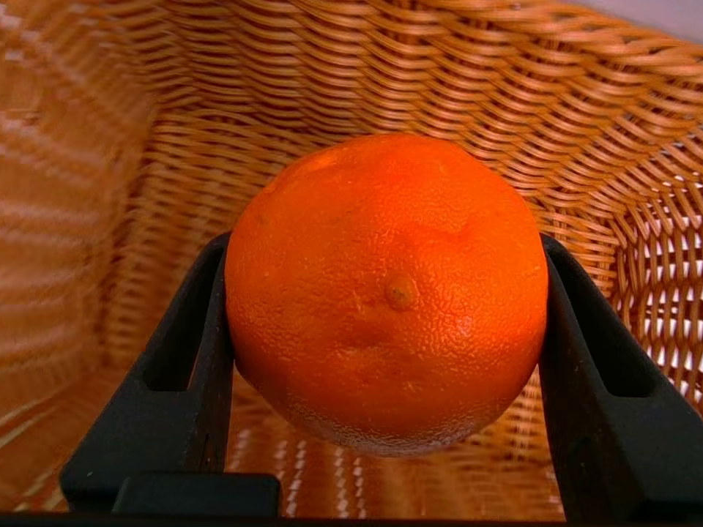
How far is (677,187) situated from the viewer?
206 mm

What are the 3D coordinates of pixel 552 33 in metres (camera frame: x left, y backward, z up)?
(-0.063, -0.151, 0.073)

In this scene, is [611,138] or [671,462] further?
[611,138]

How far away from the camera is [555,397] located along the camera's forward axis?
94mm

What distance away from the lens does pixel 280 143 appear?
0.216 meters

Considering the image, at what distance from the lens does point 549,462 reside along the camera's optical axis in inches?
8.70

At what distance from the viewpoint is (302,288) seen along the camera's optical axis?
8.5 centimetres

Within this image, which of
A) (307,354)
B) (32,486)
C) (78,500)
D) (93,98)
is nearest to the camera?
(78,500)

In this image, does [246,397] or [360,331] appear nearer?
[360,331]

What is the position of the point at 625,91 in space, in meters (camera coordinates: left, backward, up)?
(-0.096, -0.169, 0.060)

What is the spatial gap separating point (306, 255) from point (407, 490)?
13.5 centimetres

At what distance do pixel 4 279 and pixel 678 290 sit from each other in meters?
0.262

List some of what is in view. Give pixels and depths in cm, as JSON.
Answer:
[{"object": "orange fruit", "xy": [384, 314], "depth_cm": 8.0}]

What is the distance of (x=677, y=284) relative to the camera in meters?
0.209

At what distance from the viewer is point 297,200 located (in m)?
0.090

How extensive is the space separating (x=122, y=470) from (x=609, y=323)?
8.8 cm

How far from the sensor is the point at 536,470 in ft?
0.707

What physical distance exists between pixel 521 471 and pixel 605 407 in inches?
6.18
